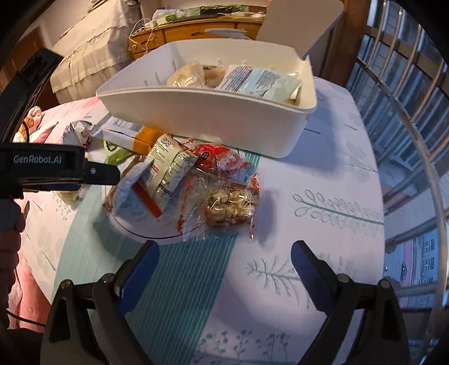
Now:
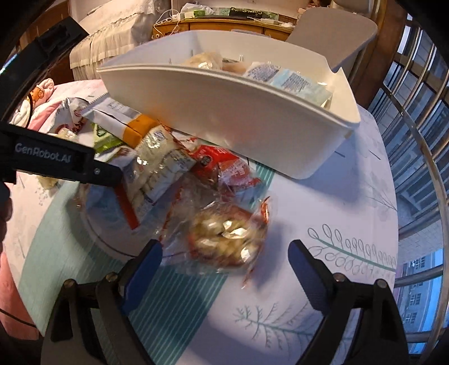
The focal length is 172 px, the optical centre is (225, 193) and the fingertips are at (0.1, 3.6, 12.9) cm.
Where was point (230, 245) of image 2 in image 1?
[235, 207]
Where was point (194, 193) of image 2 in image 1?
[201, 180]
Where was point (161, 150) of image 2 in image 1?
[169, 153]
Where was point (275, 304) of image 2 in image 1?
[276, 256]
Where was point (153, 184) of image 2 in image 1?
[168, 179]
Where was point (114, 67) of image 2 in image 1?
[112, 91]
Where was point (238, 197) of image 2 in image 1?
[234, 178]
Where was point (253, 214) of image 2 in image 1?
[247, 186]
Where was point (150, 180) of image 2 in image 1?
[166, 177]
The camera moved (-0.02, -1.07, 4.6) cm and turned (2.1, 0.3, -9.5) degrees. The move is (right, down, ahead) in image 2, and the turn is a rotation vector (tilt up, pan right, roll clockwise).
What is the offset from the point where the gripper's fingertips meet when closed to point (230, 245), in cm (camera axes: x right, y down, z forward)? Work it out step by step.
Same point in image 1: (235, 207)
Lens distortion: small
Without the rotation = (235, 207) rotated by (-2.1, -0.3, 9.5) degrees = (231, 215)
Parallax in y = 215 - 245 = -30 px
Pixels from centre = 215 - 193 = 22 px
Depth = (focal length * move down - pixels from centre * move ahead) / parallax = (172 * (-1.07) - 22 * 4.6) / (-30) = (-184.04 - 101.2) / (-30) = -285.24 / (-30) = 9.5 cm
Right of the camera = (x - centre x) * depth / focal length = (230 - 225) * 9.5 / 172 = 0.3 cm
Down from the camera = (y - centre y) * depth / focal length = (245 - 193) * 9.5 / 172 = 2.9 cm
Offset = (right, down, depth) - fingertips = (0.3, 2.9, 9.5) - (0.1, 3.6, 12.9) = (0.2, -0.7, -3.4) cm
Between the fingers? maybe
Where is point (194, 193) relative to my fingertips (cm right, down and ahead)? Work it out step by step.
Same point in image 1: (201, 180)
Lens distortion: small
Without the rotation = (201, 180) rotated by (-2.1, -0.3, 9.5) degrees = (202, 182)
Parallax in y = 182 - 193 = -11 px
Pixels from centre = 182 - 193 = -11 px
Depth = (focal length * move down - pixels from centre * move ahead) / parallax = (172 * (-1.07) - (-11) * 4.6) / (-11) = (-184.04 - (-50.6)) / (-11) = -133.44 / (-11) = 12.1 cm
Right of the camera = (x - centre x) * depth / focal length = (194 - 225) * 12.1 / 172 = -2.2 cm
Down from the camera = (y - centre y) * depth / focal length = (193 - 193) * 12.1 / 172 = 0.0 cm
Offset = (right, down, depth) - fingertips = (-2.2, 0.0, 12.1) - (0.1, 3.6, 12.9) = (-2.3, -3.6, -0.8) cm
Between the fingers? no
